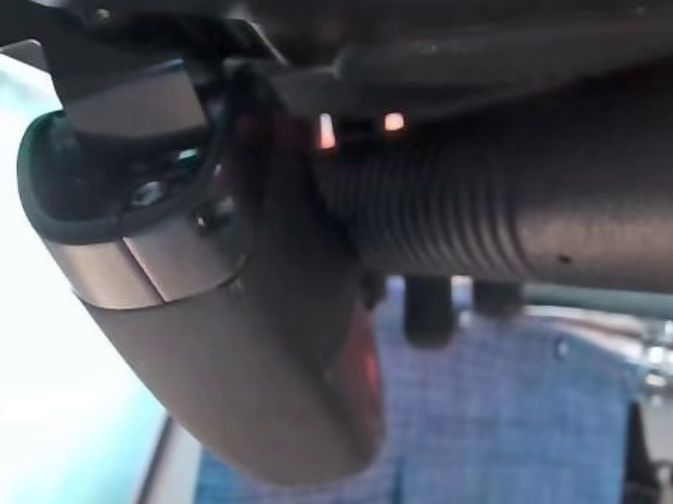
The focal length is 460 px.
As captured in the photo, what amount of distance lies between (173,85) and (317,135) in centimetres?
2.8

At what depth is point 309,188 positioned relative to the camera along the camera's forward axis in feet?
0.220

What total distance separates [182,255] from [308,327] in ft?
0.065

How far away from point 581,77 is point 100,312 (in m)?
0.065

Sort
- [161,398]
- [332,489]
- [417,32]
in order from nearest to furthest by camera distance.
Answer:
[417,32] → [161,398] → [332,489]

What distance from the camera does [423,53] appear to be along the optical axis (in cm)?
4.9

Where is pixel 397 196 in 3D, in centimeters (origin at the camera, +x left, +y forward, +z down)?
(-0.9, 6.5, -0.8)

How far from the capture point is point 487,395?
0.249 m

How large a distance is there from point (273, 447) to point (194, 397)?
0.017 meters

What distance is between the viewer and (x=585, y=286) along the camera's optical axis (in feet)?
0.195

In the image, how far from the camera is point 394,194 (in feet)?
0.214

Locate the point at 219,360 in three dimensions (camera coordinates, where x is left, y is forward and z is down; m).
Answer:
(0.016, 0.062, 0.015)

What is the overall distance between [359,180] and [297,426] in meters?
0.039

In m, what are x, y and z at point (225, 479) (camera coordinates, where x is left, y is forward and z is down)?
(0.038, 0.158, 0.079)

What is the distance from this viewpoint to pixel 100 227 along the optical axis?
0.172ft

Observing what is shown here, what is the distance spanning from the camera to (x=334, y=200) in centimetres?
7.1

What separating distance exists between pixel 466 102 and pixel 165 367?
54 mm

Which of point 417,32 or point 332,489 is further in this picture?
point 332,489

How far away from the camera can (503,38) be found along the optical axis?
0.150ft

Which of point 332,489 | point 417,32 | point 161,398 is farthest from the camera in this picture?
point 332,489

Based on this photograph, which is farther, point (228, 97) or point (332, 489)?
point (332, 489)

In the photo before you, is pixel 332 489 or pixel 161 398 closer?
pixel 161 398

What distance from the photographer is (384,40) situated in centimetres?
4.9
